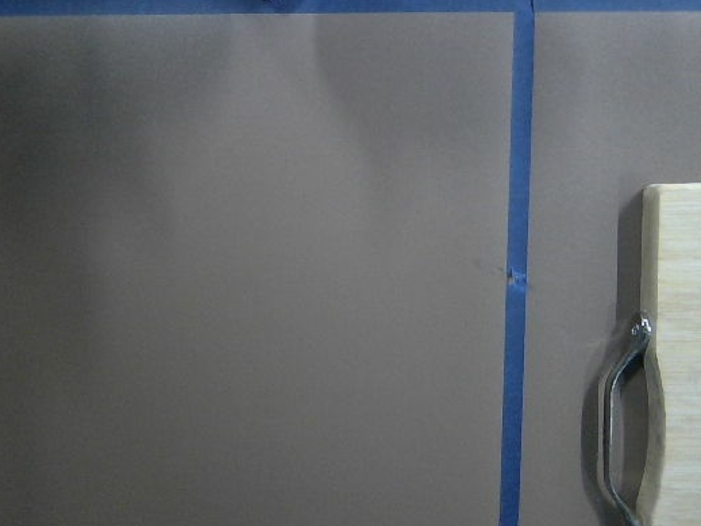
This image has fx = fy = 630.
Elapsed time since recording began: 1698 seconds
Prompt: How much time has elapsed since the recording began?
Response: The elapsed time is 1698 seconds.

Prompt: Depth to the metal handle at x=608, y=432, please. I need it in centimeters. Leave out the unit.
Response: 31.3

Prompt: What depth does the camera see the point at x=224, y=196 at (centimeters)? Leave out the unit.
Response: 31.1

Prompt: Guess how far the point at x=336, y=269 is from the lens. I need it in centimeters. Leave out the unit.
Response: 31.2

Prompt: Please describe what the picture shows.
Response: The picture shows a plain grey-brown surface marked with strips of blue tape, with part of a pale wooden board bearing a metal handle at the right.

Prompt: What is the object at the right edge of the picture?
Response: A pale wooden board with a metal handle

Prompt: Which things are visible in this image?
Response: A grey-brown surface, blue tape, and a pale wooden board with a metal handle are visible.

